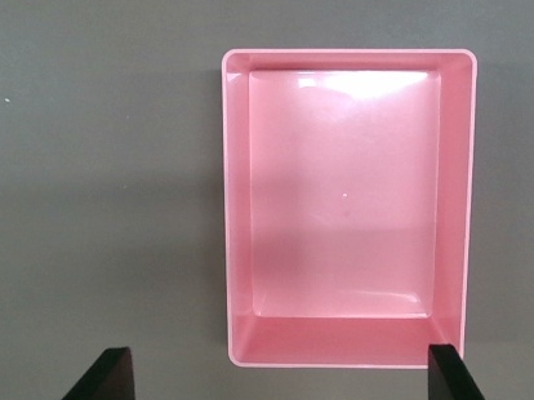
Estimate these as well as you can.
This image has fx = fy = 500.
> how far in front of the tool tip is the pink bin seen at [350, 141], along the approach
about 16.6 inches
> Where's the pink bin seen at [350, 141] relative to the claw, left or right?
right
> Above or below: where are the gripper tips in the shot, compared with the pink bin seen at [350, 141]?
below
